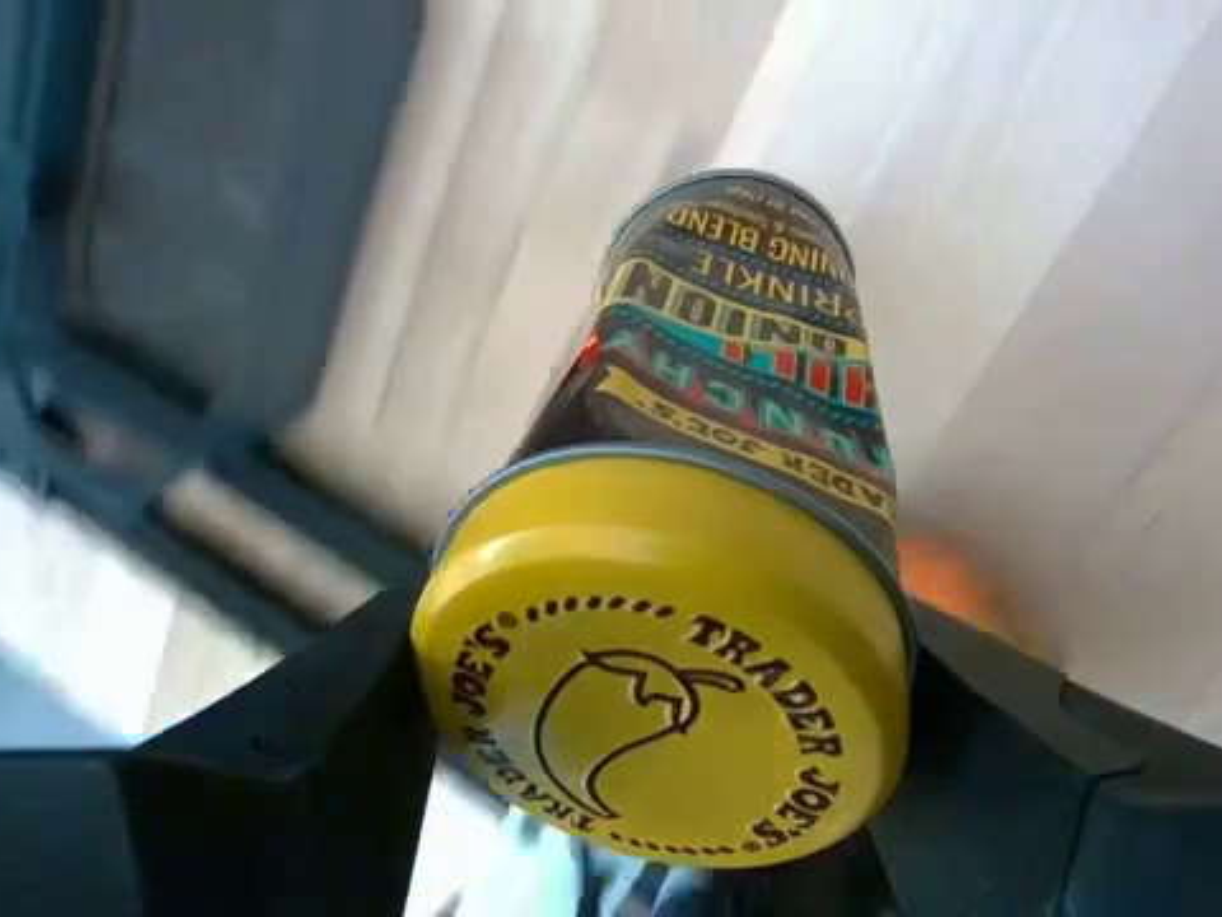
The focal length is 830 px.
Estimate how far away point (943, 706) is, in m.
0.074
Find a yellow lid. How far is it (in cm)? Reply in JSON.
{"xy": [658, 627], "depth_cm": 6.8}
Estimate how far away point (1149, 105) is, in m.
0.201
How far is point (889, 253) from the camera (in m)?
0.230
